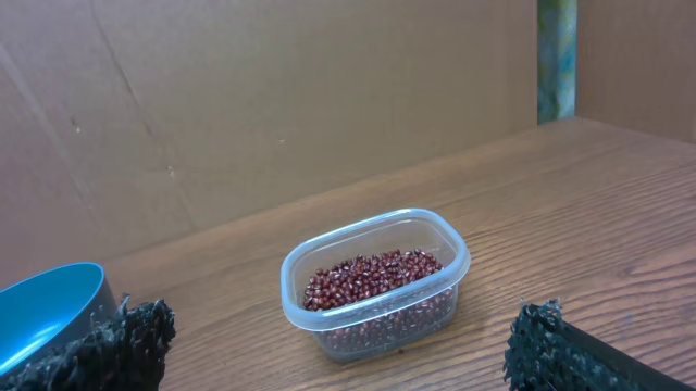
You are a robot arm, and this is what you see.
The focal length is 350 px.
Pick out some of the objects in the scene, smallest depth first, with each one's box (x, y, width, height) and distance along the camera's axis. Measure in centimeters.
1. clear plastic container: [281, 209, 190, 153]; 27.5 cm
2. blue bowl: [0, 263, 115, 116]; 37.4 cm

